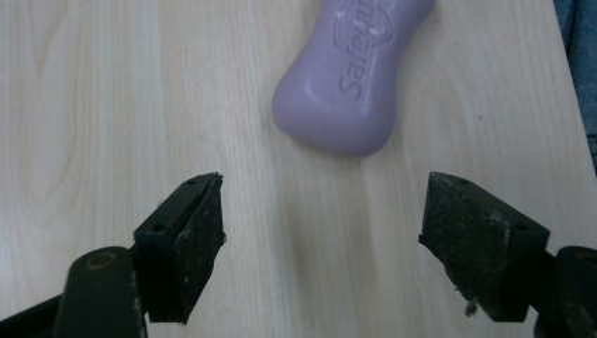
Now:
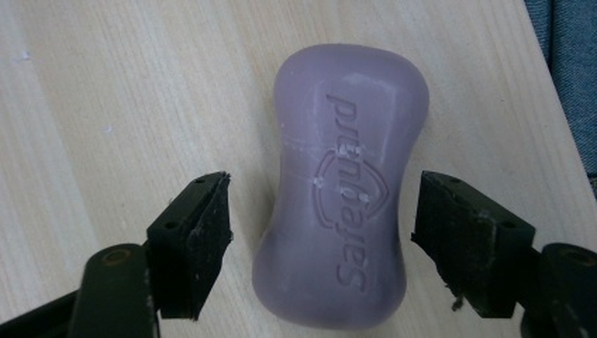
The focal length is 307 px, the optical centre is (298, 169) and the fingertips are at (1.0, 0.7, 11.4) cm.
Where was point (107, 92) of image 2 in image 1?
out of view
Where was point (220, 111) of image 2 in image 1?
out of view
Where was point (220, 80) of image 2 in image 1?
out of view
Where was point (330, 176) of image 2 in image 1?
[350, 12]
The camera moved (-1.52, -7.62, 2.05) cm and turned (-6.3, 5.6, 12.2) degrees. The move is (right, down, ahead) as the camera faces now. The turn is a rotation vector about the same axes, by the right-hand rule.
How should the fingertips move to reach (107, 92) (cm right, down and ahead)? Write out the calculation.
Same point in image 1: out of view, so can't triangulate
Depth: about 12.6 cm
Right of the camera = (x - centre x) * depth / focal length = (107 - 298) * 12.6 / 307 = -7.8 cm
Down from the camera = (y - centre y) * depth / focal length = (92 - 169) * 12.6 / 307 = -3.2 cm
From the fingertips = (right, down, depth) - fingertips = (-7.8, -3.2, 12.6) - (1.0, 0.7, 11.4) = (-8.8, -3.9, 1.2) cm
Would closing now pinch that exact spot? no
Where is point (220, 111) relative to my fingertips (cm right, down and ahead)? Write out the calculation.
Same point in image 1: out of view, so can't triangulate
Depth: about 12.5 cm
Right of the camera = (x - centre x) * depth / focal length = (220 - 298) * 12.5 / 307 = -3.2 cm
Down from the camera = (y - centre y) * depth / focal length = (111 - 169) * 12.5 / 307 = -2.4 cm
From the fingertips = (right, down, depth) - fingertips = (-3.2, -2.4, 12.5) - (1.0, 0.7, 11.4) = (-4.2, -3.1, 1.1) cm
Would closing now pinch that exact spot? no
